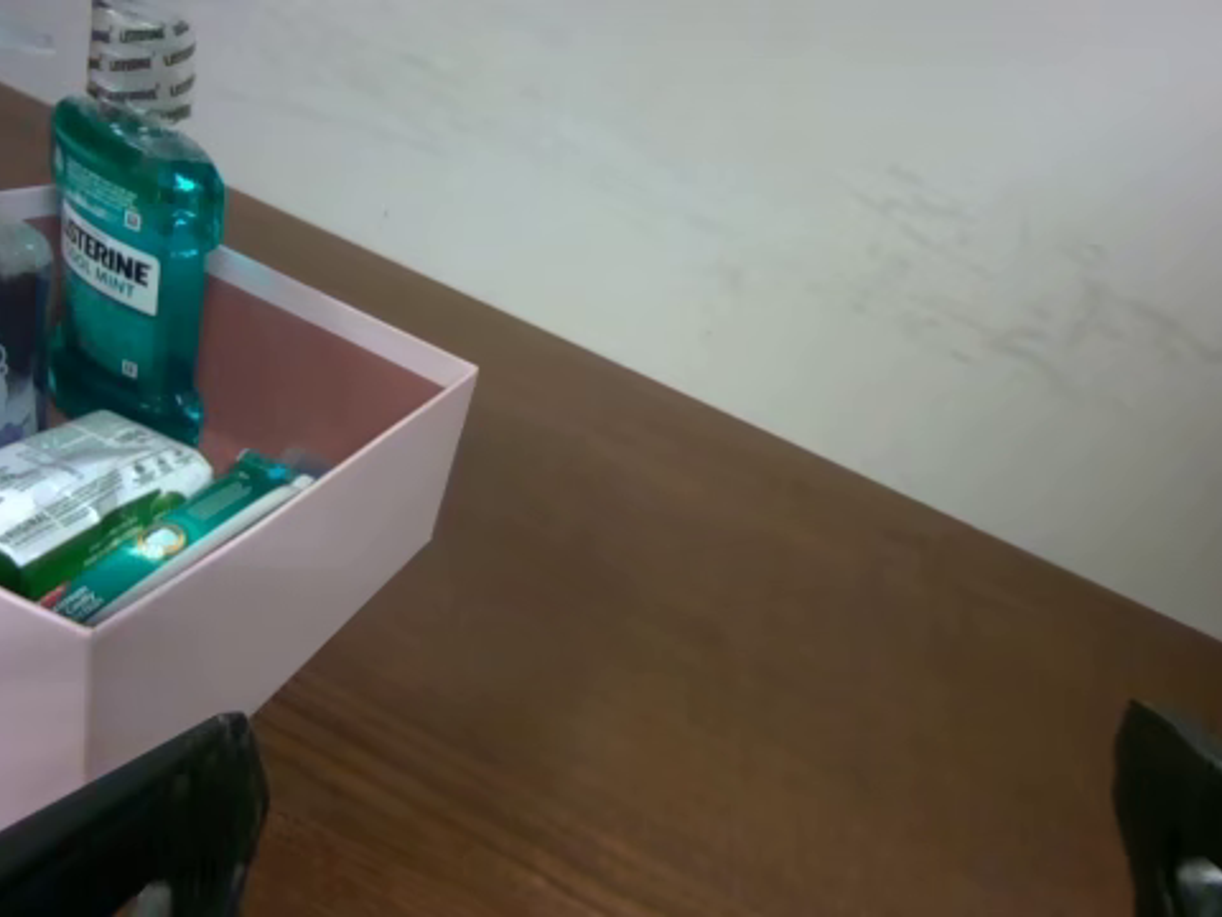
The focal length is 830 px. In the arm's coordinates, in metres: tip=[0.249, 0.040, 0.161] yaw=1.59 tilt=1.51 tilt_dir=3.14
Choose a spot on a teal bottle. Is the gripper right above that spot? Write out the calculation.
Teal bottle: at (138, 179)
Where the gripper would land: below the image
Error right in the image: about -0.185 m
Error up in the image: about 0.239 m
Image right, in the arm's axes = (cos(yaw), sin(yaw)) = (cos(1.59), sin(1.59)) = (-0.019, 1.000)
Image up, in the arm's axes = (-sin(yaw), cos(yaw)) = (-1.000, -0.019)
Move = error right * image right + error up * image up = -0.185 * (-0.019, 1.000) + 0.239 * (-1.000, -0.019) = (-0.235, -0.190) m
Goal = tip + move = (0.249, 0.040) + (-0.235, -0.190) = (0.014, -0.150) m
Length of the move = sqrt((-0.235)^2 + (-0.190)^2) = 0.302 m
Lined up (within 0.02 m)? 0.302 >= 0.02, so no
